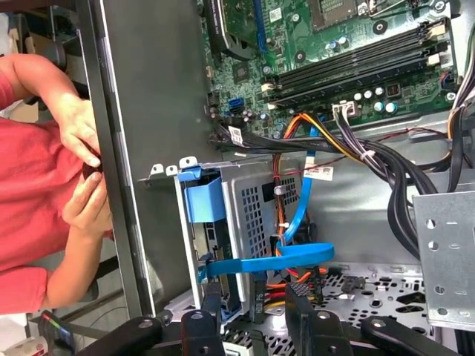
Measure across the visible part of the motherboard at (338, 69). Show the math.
Actual size ~ 25.1 cm
Edge pixels: (206, 69), (456, 69)
Size in the image = 456 - 206 = 250 px
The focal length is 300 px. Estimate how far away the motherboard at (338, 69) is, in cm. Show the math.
Distance = focal length * actual size / size in the image = 300 * 25.1 / 250 = 30.1 cm
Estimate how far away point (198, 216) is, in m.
0.212
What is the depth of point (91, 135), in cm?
47.3
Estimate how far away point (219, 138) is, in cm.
31.4
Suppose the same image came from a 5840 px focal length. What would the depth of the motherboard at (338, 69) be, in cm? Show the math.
Distance = focal length * actual size / size in the image = 5840 * 25.1 / 250 = 586.3 cm
